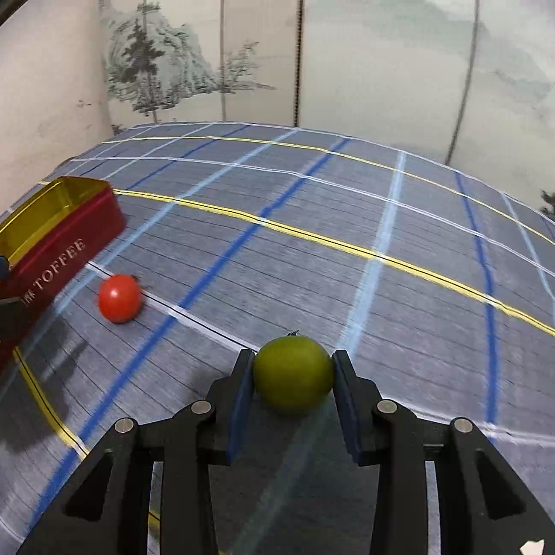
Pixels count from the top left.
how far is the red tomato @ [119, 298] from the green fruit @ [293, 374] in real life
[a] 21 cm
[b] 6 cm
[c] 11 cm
c
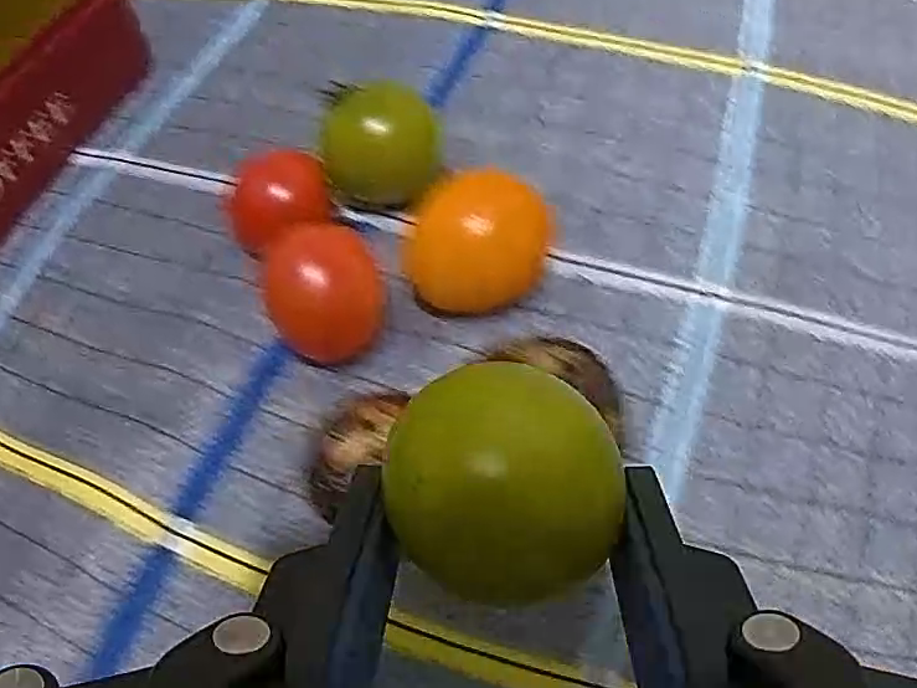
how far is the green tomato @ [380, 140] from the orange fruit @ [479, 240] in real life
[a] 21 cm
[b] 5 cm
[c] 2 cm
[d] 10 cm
b
